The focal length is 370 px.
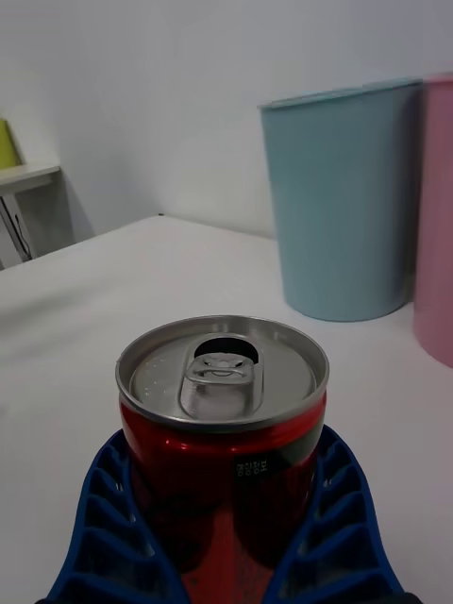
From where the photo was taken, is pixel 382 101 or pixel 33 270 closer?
pixel 382 101

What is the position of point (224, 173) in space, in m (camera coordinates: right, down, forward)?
(0.003, -0.252, 0.709)

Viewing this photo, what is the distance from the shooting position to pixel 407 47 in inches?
15.24

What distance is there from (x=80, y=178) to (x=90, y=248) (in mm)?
692

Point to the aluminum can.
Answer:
[223,424]

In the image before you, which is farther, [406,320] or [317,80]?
[317,80]

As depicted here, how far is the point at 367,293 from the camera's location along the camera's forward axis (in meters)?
0.387

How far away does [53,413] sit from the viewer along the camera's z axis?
0.355 metres

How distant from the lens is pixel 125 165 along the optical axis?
102.3 cm

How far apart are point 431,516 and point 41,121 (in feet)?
5.559

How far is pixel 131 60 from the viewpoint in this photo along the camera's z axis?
31.14 inches

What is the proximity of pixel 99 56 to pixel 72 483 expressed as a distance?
0.979 m

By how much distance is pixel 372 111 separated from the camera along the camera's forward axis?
0.298 meters

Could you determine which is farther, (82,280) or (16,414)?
(82,280)

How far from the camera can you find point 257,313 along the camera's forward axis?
0.453 metres

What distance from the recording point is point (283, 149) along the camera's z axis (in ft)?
1.140

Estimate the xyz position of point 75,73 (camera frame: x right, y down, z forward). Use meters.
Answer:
(-0.415, -0.653, 1.031)

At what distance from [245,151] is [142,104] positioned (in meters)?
0.344
